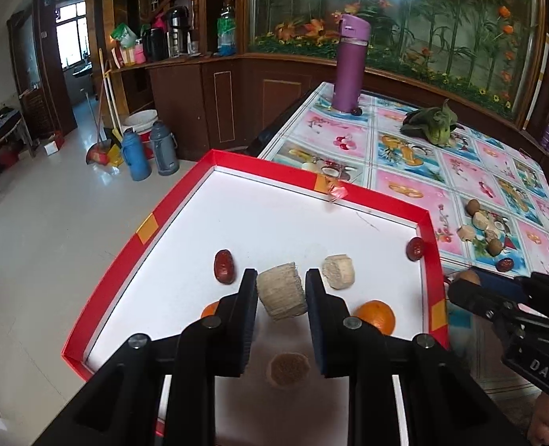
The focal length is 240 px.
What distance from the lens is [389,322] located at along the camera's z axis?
0.15 m

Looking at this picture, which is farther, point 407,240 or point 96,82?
point 96,82

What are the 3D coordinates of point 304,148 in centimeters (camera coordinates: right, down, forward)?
(4.4, -11.0, 34.7)

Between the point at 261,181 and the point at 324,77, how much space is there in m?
1.14

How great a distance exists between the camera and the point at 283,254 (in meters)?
0.21

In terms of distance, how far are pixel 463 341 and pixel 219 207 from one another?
0.28m

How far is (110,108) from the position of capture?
4.704ft

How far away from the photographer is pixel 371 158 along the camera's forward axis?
0.35 m

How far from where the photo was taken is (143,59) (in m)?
1.14

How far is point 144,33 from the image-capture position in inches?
38.58

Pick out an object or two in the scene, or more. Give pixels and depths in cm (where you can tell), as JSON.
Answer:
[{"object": "flowered tablecloth", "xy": [481, 177], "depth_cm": 34.6}, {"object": "partly hidden orange", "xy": [211, 309]}, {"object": "dark red date", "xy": [224, 267], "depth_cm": 18.2}, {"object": "red-walled tray", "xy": [435, 272], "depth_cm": 18.6}, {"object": "purple bottle", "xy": [351, 67], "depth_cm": 41.1}, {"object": "pale ridged chunk", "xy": [281, 295], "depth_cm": 10.9}]

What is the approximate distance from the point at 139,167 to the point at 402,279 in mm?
1635

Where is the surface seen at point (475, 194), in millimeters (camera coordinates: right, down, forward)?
(339, -46, 306)

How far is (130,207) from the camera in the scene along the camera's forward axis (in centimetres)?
130.4

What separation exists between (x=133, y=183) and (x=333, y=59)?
1472mm

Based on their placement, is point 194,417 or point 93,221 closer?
point 194,417

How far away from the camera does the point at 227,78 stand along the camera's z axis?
1.23 m

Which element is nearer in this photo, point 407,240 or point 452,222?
point 407,240
